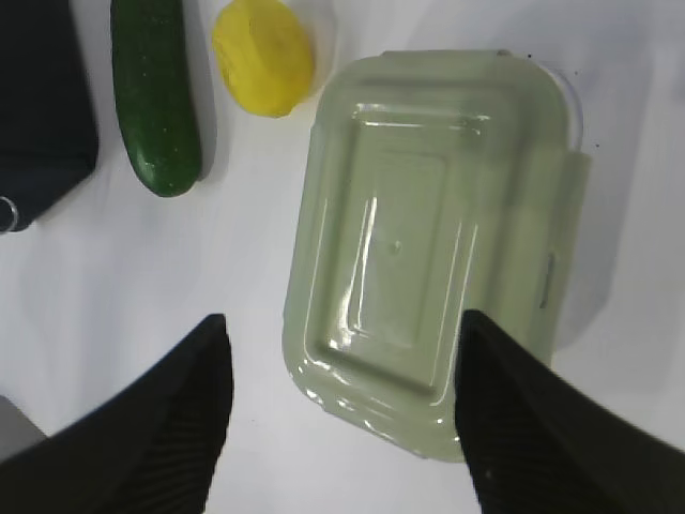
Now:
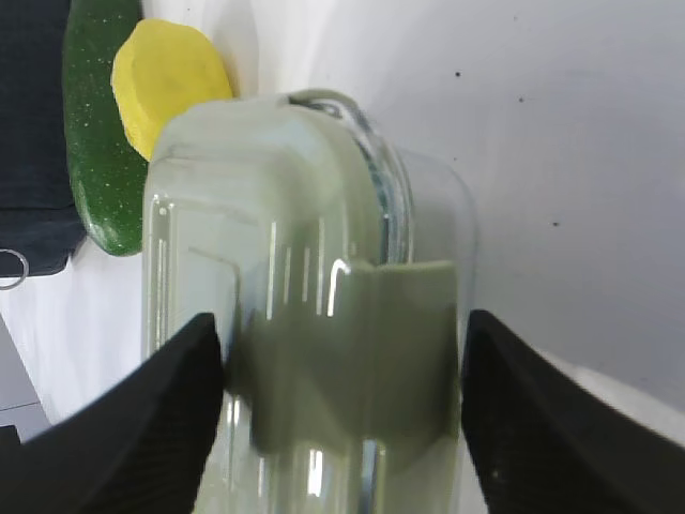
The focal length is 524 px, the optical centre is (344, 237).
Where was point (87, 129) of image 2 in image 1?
[145, 79]
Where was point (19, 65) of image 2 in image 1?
[21, 12]
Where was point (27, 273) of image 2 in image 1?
[8, 224]
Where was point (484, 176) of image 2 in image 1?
hidden
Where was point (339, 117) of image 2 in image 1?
[537, 66]
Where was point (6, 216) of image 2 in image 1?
[12, 160]
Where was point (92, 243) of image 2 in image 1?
[77, 198]
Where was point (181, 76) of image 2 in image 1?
[289, 38]
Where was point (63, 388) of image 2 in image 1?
[7, 354]
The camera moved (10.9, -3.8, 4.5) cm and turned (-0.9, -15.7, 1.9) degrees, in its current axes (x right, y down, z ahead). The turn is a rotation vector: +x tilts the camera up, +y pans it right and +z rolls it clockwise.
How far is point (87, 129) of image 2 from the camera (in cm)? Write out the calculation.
In image 1: (145, 79)
Lens distortion: small
Corrected for the turn = (145, 79) rotated by (0.9, 15.7, -1.9) degrees = (292, 84)
Parallax in x = 292 − 87 = 205 px
Pixels from centre = 292 − 344 = -52 px
Depth = (focal length × move right − pixels from centre × move ahead) ÷ parallax = (524 × 10.9 − (-52) × 4.5) ÷ 205 = (5711.6 − (-234)) ÷ 205 = 5945.6 ÷ 205 = 29.0 cm
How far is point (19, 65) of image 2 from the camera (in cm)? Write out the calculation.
In image 1: (21, 12)
Lens distortion: small
Corrected for the turn = (21, 12) rotated by (0.9, 15.7, -1.9) degrees = (187, 37)
Parallax in x = 187 − 19 = 168 px
Pixels from centre = 187 − 344 = -157 px
Depth = (focal length × move right − pixels from centre × move ahead) ÷ parallax = (524 × 10.9 − (-157) × 4.5) ÷ 168 = (5711.6 − (-706.5)) ÷ 168 = 6418.1 ÷ 168 = 38.2 cm
